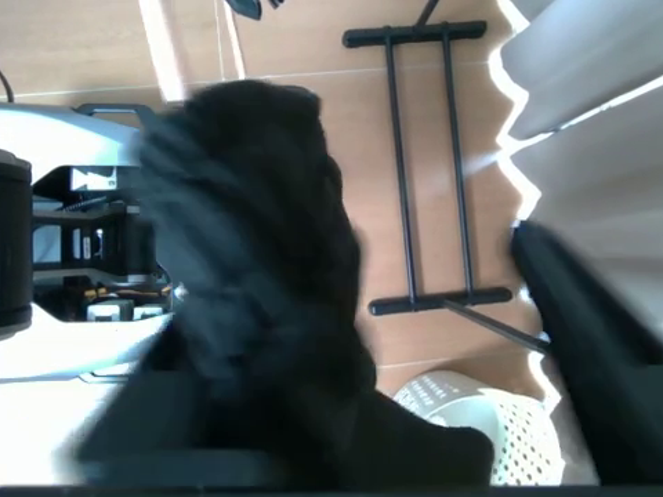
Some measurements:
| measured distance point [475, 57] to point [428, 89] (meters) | 0.17 |
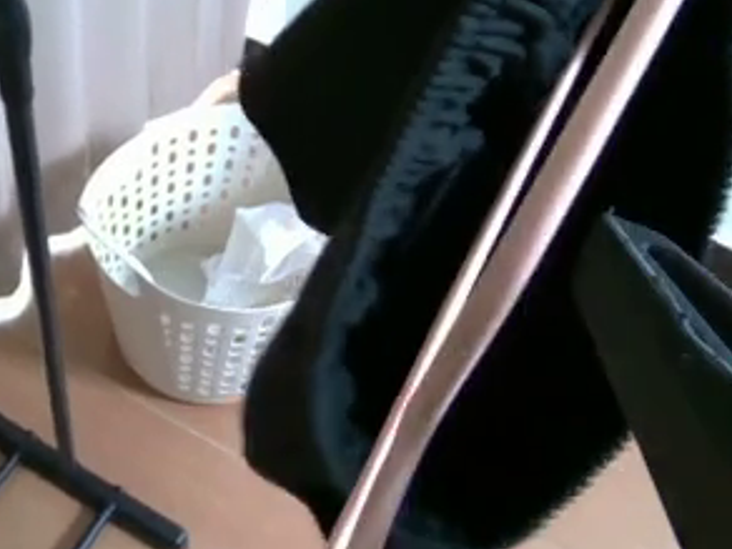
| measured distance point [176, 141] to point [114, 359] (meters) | 0.37 |
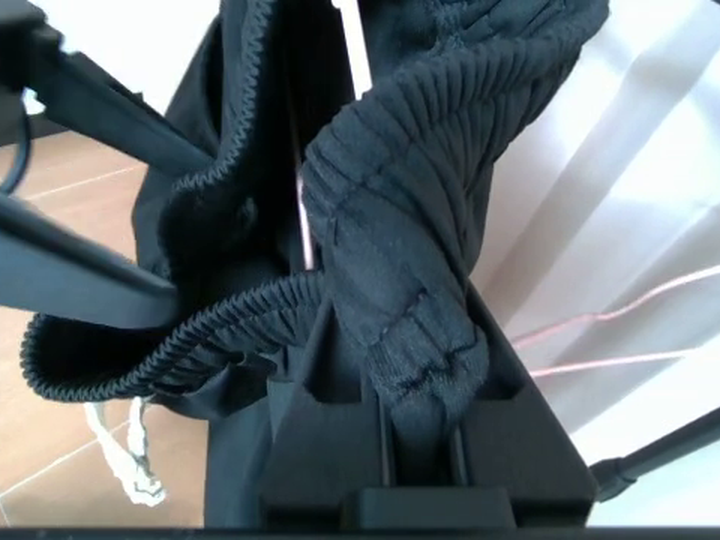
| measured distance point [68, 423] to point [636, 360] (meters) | 1.20 |
